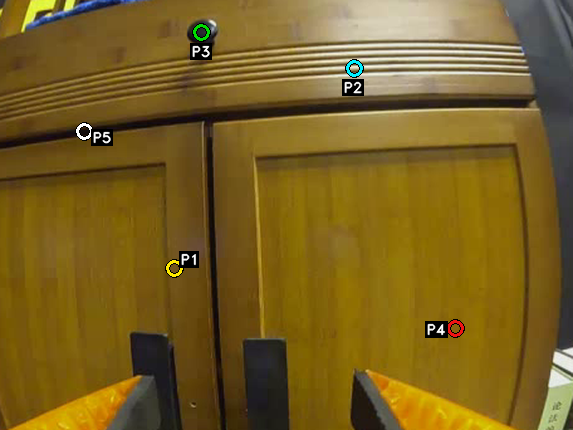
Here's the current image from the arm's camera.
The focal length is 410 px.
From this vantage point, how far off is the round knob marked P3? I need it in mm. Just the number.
290
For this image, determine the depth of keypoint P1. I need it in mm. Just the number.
300
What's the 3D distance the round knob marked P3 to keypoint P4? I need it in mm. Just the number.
334
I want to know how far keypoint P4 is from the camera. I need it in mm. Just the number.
280
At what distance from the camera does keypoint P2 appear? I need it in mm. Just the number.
297
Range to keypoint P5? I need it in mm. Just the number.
313
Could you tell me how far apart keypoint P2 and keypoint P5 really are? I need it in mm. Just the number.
238
